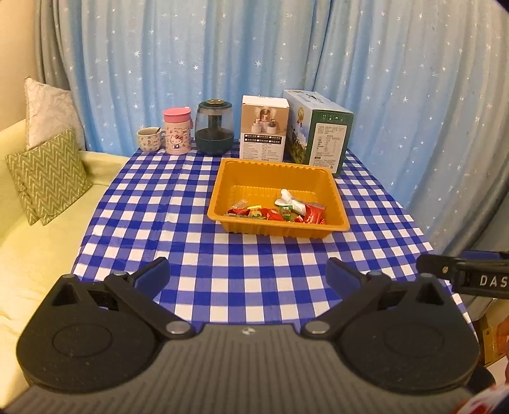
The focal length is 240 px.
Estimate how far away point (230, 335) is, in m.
0.06
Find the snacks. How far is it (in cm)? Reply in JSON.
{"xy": [276, 212], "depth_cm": 48.8}
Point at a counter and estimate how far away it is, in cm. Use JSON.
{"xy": [197, 252], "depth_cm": 43.1}
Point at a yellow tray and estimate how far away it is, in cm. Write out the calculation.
Location: (223, 178)
Endpoints: (211, 193), (343, 205)
Size in the image = √((343 − 211)² + (205 − 193)²) = 133 px
True size ≈ 27.2 cm
Depth = focal length × true size ÷ size in the image = 240 × 27.2 ÷ 133 = 49.1 cm
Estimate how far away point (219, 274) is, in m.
0.40
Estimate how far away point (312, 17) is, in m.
0.64
